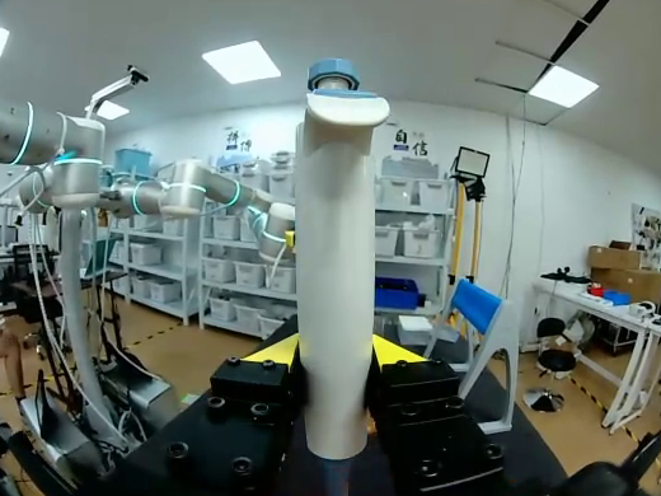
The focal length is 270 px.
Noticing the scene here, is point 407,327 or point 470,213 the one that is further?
point 470,213

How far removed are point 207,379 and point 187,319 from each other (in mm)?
1128

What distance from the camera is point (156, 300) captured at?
2740 millimetres

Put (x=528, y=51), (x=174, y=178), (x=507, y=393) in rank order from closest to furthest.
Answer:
1. (x=507, y=393)
2. (x=174, y=178)
3. (x=528, y=51)

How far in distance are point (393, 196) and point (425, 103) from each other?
1331 mm

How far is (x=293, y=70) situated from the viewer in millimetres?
2159

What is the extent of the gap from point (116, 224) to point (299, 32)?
3.356 metres

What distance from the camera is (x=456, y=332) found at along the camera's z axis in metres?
0.860

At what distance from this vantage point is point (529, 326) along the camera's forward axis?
233.6cm

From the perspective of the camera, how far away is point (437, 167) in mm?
2533

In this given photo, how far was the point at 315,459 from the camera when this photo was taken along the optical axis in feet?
1.086

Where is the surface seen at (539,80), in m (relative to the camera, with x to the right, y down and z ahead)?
(1.859, -1.476, 1.479)

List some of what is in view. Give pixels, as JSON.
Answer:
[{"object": "pipette", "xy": [334, 288]}]

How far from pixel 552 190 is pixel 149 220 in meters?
4.811

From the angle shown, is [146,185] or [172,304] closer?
[146,185]

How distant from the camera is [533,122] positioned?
2.271m

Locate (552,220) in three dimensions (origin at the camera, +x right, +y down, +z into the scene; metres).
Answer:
(2.541, -0.291, 2.291)

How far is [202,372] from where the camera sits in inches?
68.32
